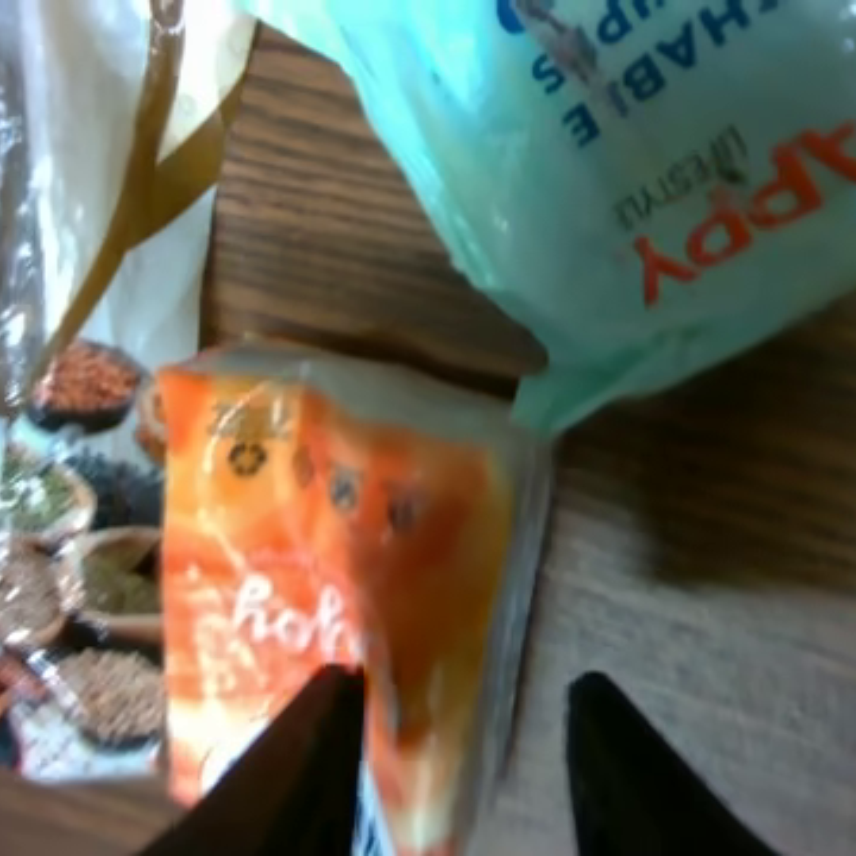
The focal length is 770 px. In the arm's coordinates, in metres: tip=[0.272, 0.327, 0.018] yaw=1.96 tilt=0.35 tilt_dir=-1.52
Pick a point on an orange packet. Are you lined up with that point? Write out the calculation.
Orange packet: pixel (322, 571)
Going straight down, the gripper lands at: (478, 690)
Error right in the picture ≈ -0.022 m
Error up in the picture ≈ 0.013 m
Picture right, in the arm's axes = (cos(yaw), sin(yaw)) = (cos(1.96), sin(1.96)) = (-0.379, 0.925)
Picture up, in the arm's axes = (-sin(yaw), cos(yaw)) = (-0.925, -0.379)
Move = error right × picture right + error up × picture up = -0.022 × (-0.379, 0.925) + 0.013 × (-0.925, -0.379) = (-0.004, -0.025) m
Target = tip + move = (0.272, 0.327) + (-0.004, -0.025) = (0.268, 0.302) m
Distance to move = √((-0.004)² + (-0.025)²) = 0.025 m
Lined up (within 0.02 m)? 0.025 ≥ 0.02, so no
